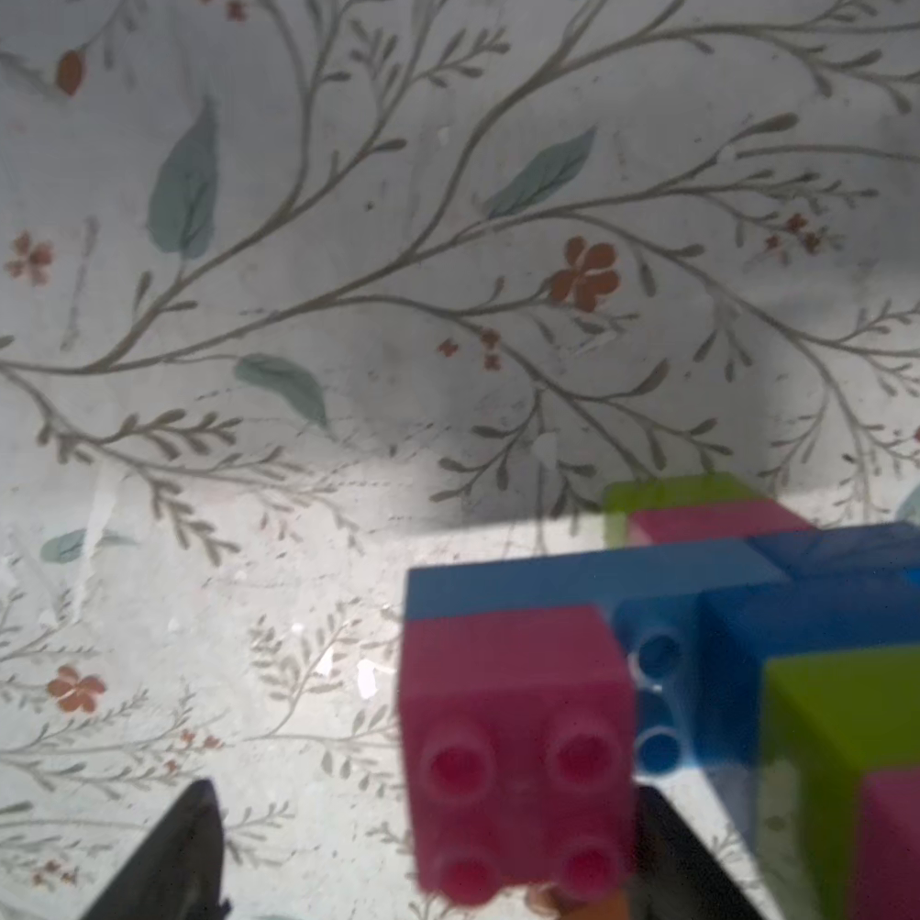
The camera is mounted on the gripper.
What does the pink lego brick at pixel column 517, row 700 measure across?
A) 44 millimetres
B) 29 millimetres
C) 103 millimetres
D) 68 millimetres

B

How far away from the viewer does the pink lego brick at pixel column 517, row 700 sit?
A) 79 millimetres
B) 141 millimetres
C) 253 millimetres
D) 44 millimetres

A

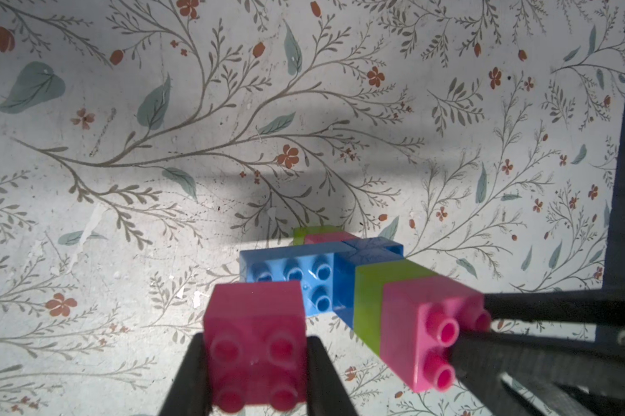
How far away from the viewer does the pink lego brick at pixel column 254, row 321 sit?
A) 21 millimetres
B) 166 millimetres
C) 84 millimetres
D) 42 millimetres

C

